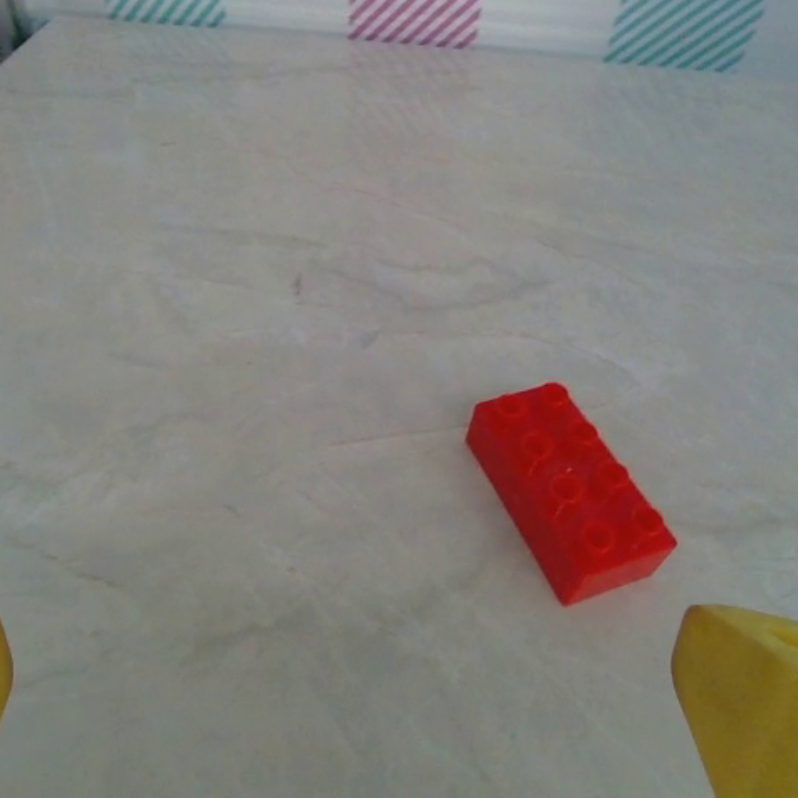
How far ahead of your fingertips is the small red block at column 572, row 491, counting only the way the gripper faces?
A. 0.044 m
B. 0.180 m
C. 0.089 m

C

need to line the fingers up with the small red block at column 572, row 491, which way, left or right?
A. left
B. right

B

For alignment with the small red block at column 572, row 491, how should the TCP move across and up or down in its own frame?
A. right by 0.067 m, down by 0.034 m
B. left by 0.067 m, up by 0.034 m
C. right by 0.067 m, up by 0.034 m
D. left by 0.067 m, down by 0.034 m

A

